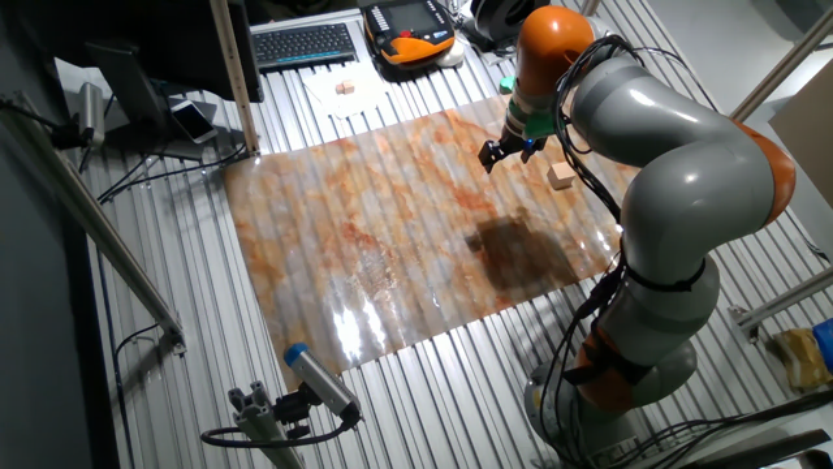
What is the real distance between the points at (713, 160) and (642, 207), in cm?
10.0
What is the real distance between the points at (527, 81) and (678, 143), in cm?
32.0
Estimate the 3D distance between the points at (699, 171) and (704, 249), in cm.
10.2
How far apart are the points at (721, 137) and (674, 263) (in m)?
0.170
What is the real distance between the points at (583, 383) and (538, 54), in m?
0.548
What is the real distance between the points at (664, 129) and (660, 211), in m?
0.160
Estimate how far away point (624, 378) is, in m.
0.928
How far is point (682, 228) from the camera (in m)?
0.709
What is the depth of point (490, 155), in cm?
125.3
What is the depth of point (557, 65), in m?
0.975
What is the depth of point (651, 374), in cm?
92.1
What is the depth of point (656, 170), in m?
0.732
